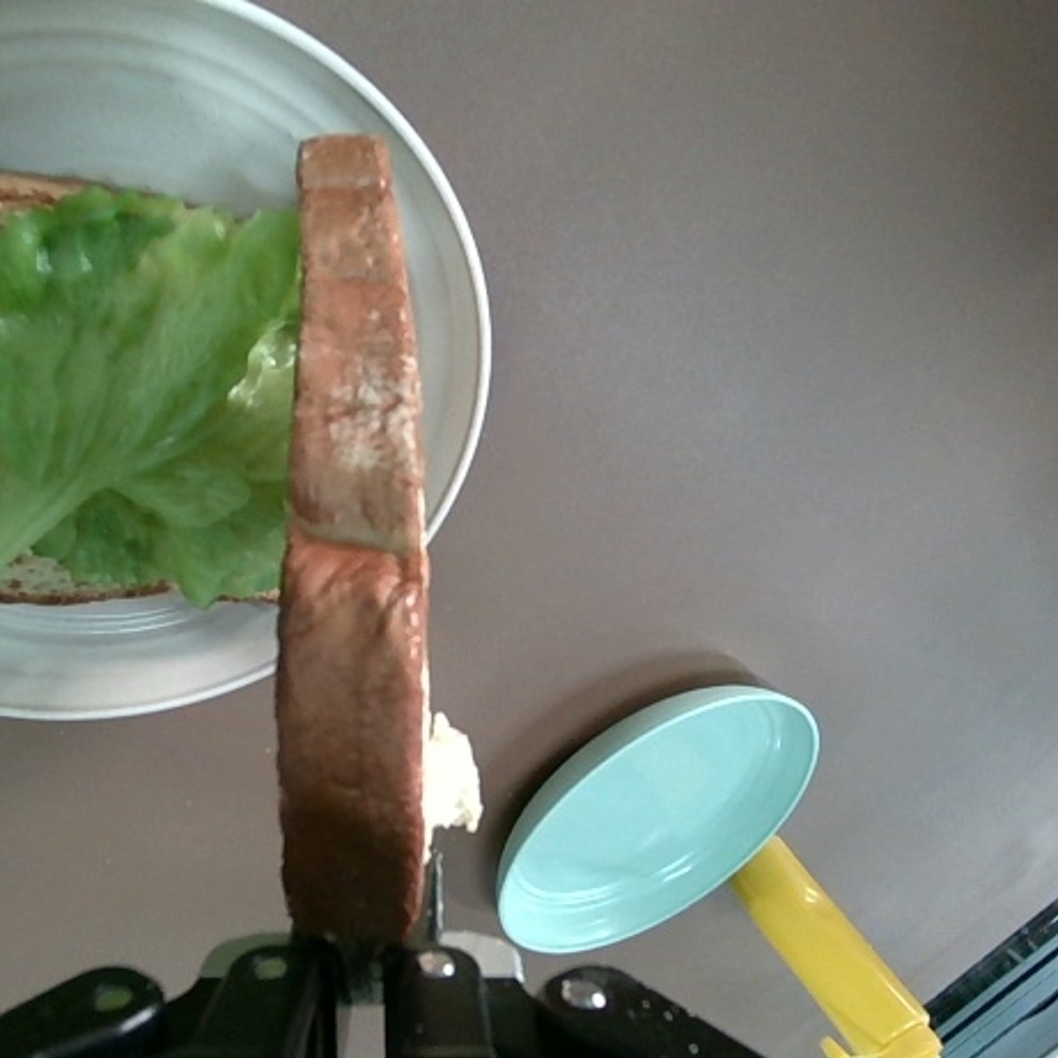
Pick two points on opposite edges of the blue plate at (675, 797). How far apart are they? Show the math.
Physical size ≈ 19.1 cm
Edges: (500, 916), (808, 711)
Apparent size = √((808 − 500)² + (916 − 711)²) = 370 px
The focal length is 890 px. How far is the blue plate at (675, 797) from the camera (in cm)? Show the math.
Depth = focal length × physical size / apparent size = 890 × 19.1 / 370 = 45.9 cm
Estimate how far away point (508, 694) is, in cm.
38.8
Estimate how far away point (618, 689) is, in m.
0.421
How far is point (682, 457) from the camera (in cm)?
34.6
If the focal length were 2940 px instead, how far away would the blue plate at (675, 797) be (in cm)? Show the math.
Depth = focal length × physical size / apparent size = 2940 × 19.1 / 370 = 151.8 cm
